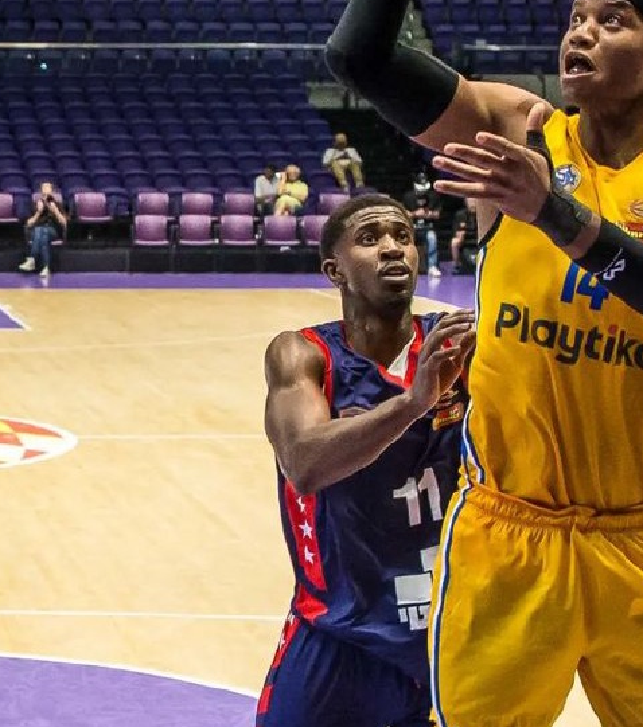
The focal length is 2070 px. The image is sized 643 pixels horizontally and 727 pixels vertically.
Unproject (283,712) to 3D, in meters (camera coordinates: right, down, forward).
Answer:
(-0.07, 0.68, 4.00)

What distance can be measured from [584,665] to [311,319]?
1573cm

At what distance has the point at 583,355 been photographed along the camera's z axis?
11.2ft

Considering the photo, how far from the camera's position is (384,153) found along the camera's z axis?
2869 centimetres

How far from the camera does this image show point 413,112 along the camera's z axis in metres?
3.40

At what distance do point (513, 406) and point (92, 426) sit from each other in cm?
983

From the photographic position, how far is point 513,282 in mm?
3456

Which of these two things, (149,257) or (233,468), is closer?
(233,468)

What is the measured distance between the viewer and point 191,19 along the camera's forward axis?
28.7 metres

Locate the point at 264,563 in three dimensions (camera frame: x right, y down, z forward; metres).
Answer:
(-0.26, 0.90, 9.28)

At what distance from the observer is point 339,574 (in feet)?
13.3

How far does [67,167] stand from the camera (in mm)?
25864

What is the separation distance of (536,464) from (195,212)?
22.0m

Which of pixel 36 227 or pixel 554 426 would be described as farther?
pixel 36 227

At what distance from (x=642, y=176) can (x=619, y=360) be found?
1.06 ft

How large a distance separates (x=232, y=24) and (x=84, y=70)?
209 cm

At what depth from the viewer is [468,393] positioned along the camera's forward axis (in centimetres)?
372

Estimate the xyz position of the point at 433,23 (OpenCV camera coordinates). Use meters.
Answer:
(1.52, -4.59, 28.21)

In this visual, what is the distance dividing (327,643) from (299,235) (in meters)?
21.1

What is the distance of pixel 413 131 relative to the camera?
11.3 feet

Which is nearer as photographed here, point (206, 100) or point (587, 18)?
point (587, 18)

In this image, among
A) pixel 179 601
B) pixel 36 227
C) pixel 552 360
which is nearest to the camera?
pixel 552 360

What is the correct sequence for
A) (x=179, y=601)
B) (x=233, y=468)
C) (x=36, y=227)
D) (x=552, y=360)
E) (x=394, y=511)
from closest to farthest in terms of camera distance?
1. (x=552, y=360)
2. (x=394, y=511)
3. (x=179, y=601)
4. (x=233, y=468)
5. (x=36, y=227)
